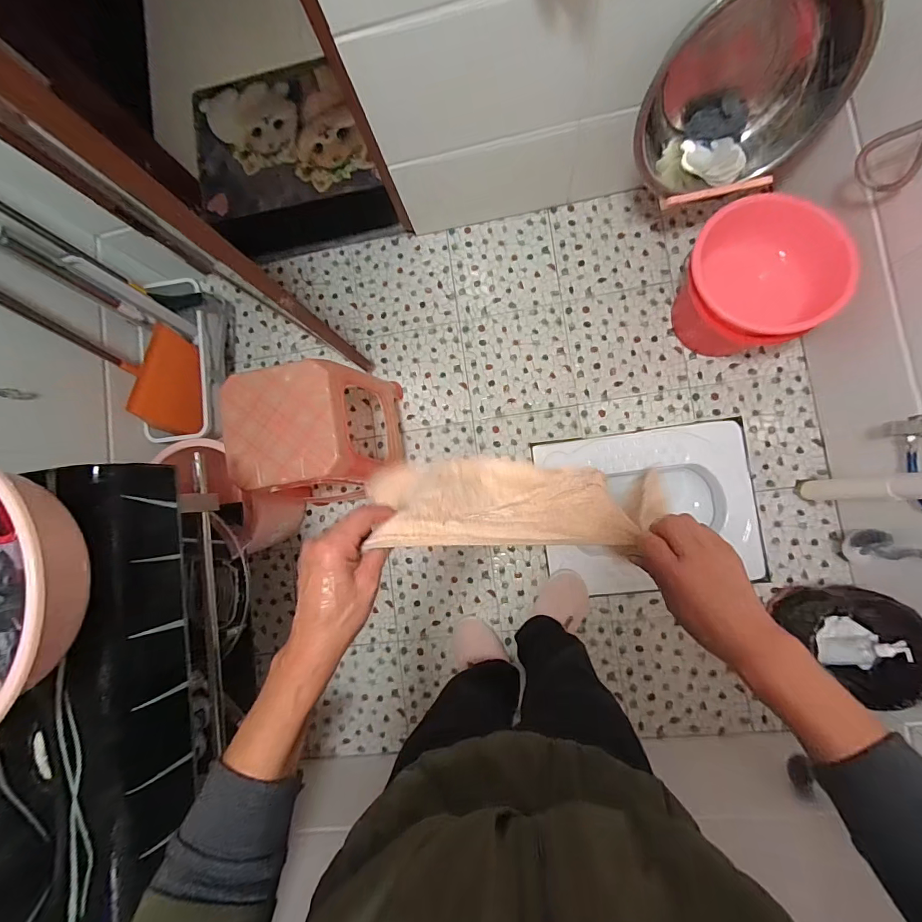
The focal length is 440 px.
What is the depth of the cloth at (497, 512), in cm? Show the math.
Endpoints: (367, 497), (664, 503)
Physical size: about 30.6 cm
Size in pixels = sqrt((664 - 367)^2 + (503 - 497)^2) = 297 px
Distance from the camera = focal length * physical size / size in pixels = 440 * 30.6 / 297 = 45.3 cm
